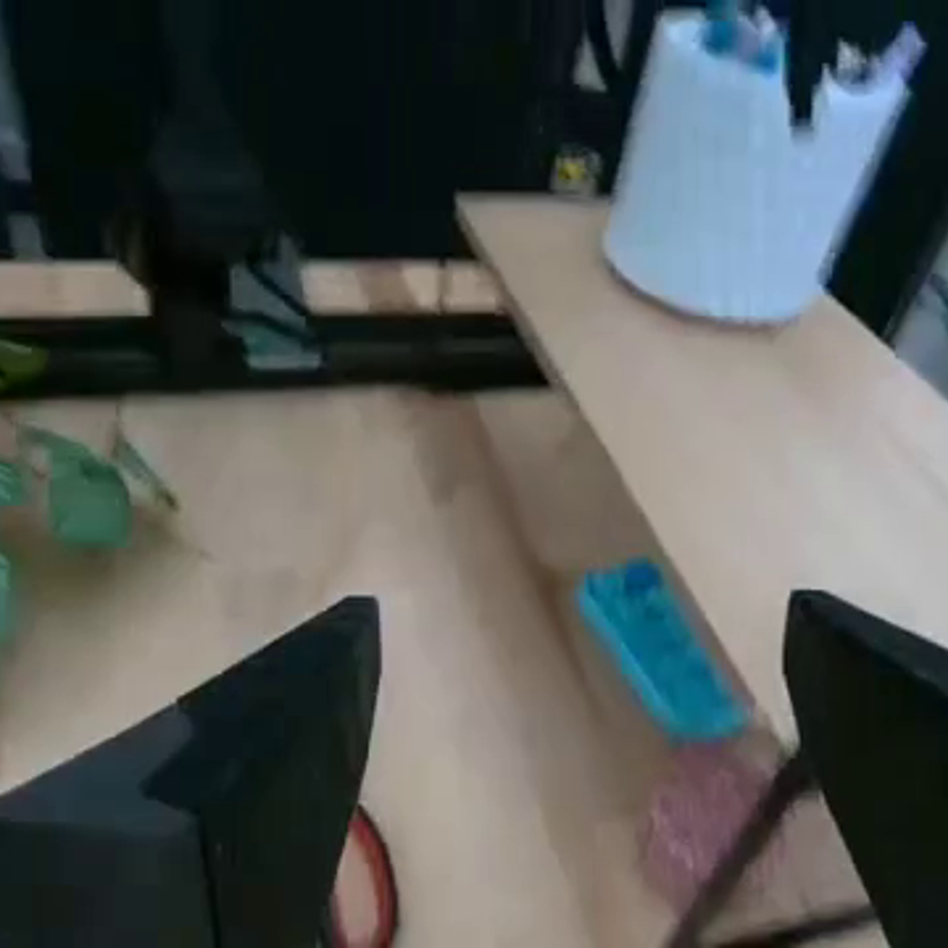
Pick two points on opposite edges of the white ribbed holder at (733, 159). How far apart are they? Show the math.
Real size ≈ 11.5 cm
Edges: (703, 314), (777, 75)
Size in pixels = sqrt((777 - 703)^2 + (314 - 75)^2) = 250 px
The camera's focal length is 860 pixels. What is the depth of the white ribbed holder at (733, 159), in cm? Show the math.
Distance from the camera = focal length * real size / size in pixels = 860 * 11.5 / 250 = 39.6 cm
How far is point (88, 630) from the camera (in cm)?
41.8
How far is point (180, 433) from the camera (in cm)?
54.1
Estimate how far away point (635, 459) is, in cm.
34.8
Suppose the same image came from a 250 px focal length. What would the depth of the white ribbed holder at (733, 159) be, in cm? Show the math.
Distance from the camera = focal length * real size / size in pixels = 250 * 11.5 / 250 = 11.5 cm
